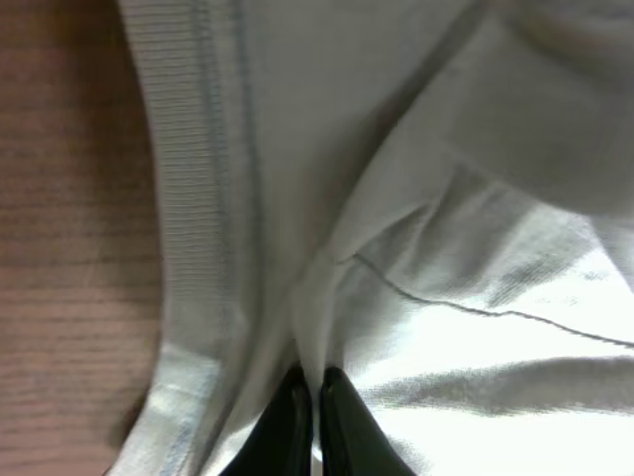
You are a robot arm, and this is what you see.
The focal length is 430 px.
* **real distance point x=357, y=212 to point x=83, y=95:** 0.053 metres
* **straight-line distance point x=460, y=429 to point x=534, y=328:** 0.033 metres
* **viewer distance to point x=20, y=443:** 0.109 metres
